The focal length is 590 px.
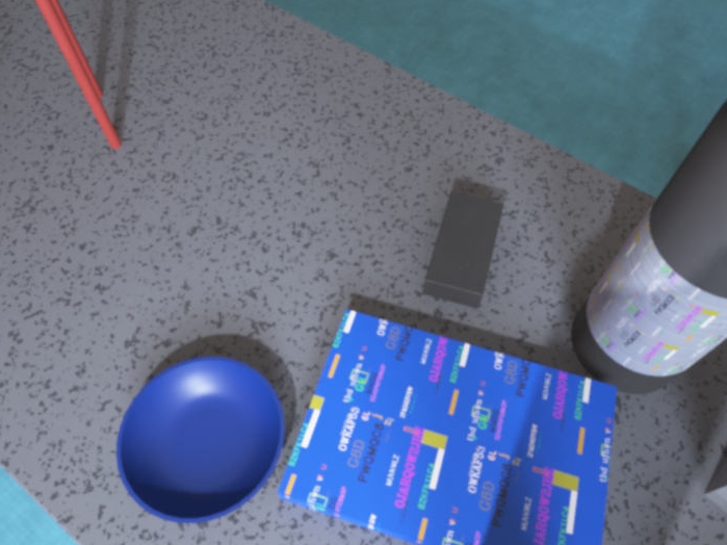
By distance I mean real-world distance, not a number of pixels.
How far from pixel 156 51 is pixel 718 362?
64.4 cm

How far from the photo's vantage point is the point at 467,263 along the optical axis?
1.623ft

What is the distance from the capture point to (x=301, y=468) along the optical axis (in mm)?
411

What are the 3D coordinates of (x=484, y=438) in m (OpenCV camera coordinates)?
(0.087, 0.119, 0.422)

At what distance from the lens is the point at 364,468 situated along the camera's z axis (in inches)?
16.19

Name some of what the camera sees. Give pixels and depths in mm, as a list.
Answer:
- block [463,250]: 502 mm
- bowl [200,440]: 439 mm
- book [458,450]: 418 mm

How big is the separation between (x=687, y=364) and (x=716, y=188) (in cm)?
17.2

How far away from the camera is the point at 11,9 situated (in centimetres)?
70.3

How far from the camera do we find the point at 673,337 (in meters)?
0.378

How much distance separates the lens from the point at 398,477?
40.8cm

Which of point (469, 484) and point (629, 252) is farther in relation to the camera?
point (469, 484)

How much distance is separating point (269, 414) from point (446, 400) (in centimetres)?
13.1

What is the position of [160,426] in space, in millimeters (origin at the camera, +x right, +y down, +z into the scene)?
(-151, 115, 441)

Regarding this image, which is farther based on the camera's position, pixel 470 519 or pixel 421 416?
pixel 421 416

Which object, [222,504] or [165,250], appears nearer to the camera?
[222,504]

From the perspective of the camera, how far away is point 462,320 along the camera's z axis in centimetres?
49.5

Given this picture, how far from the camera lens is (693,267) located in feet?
1.073

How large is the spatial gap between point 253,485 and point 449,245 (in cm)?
24.6
